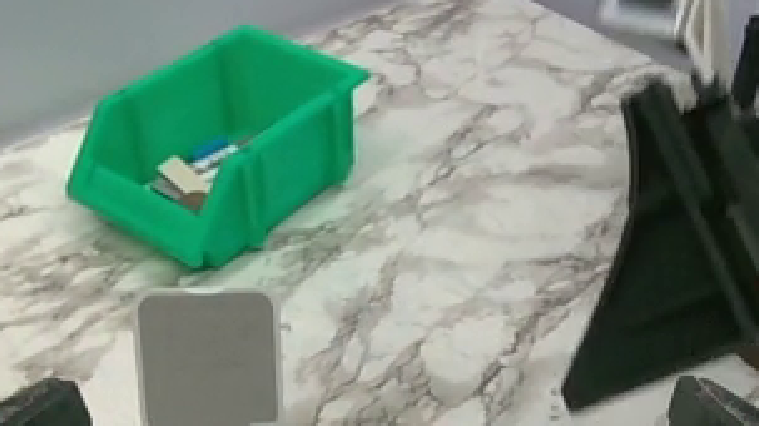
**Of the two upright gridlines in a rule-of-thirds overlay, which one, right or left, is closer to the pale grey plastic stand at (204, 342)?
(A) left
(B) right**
(A) left

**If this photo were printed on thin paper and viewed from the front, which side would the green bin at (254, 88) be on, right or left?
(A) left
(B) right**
(A) left

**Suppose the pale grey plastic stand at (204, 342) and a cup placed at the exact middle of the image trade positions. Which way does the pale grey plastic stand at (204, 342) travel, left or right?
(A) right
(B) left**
(A) right

